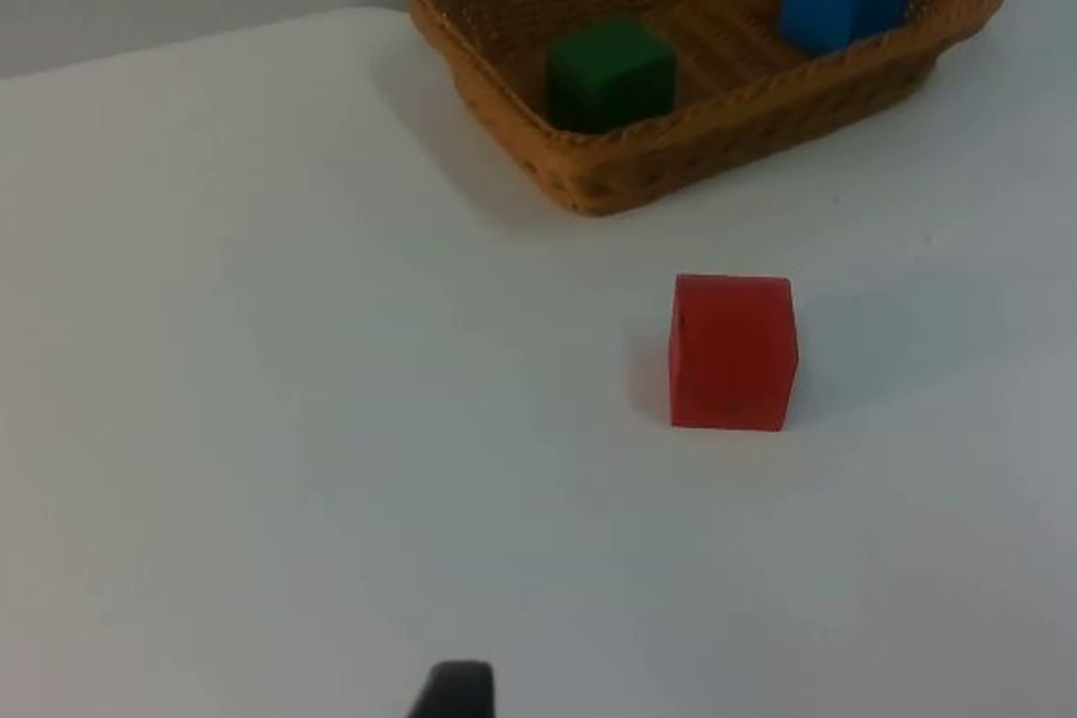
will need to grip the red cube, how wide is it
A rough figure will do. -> The breadth of the red cube is about 5 cm.
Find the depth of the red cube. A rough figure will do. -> In camera coordinates, the red cube has a depth of 47 cm.
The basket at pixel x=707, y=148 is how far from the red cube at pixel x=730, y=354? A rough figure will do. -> The red cube and the basket sit about 16 cm from each other.
